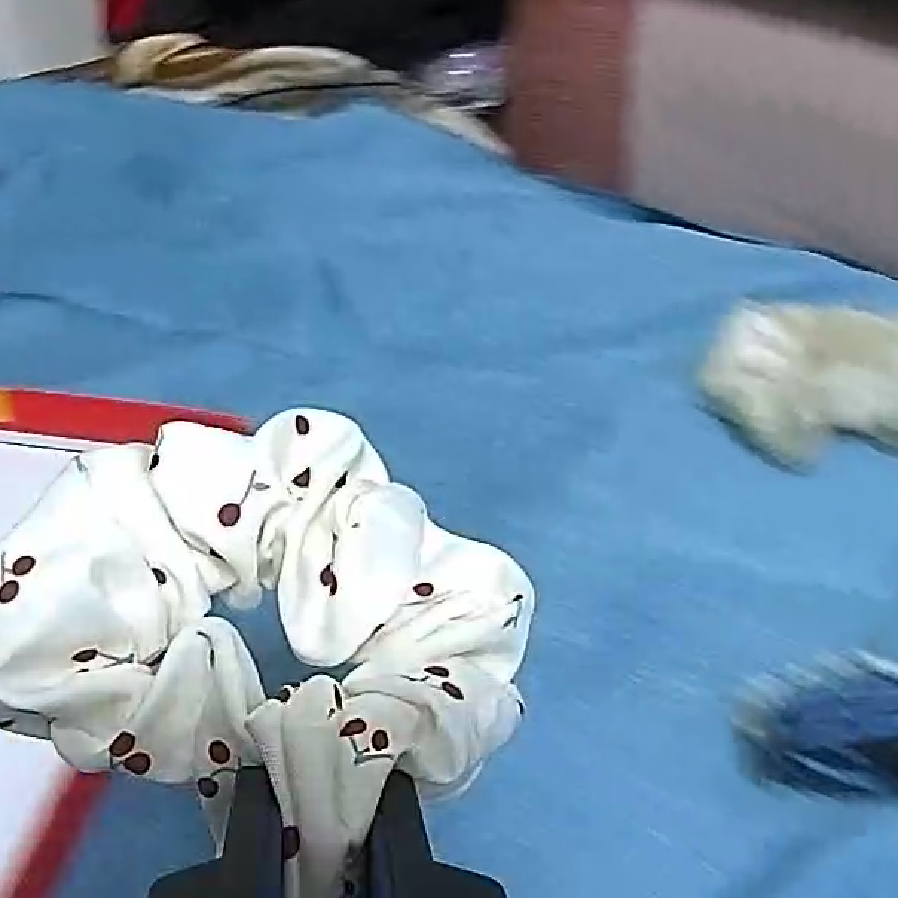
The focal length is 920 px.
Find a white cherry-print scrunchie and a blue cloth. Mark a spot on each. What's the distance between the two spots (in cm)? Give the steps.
White cherry-print scrunchie: at (246, 595), depth ≈ 15.1 cm
Blue cloth: at (403, 272), depth ≈ 46.1 cm
Offset across the image ≈ 16.5 cm
Depth offset = 46.1 - 15.1 = 31.0 cm
Total distance = √(offset across the image² + depth offset²) = √(16.5² + 31.0²) = 35.1 cm
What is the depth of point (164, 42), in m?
0.680
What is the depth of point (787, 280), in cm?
45.0
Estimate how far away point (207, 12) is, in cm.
70.9
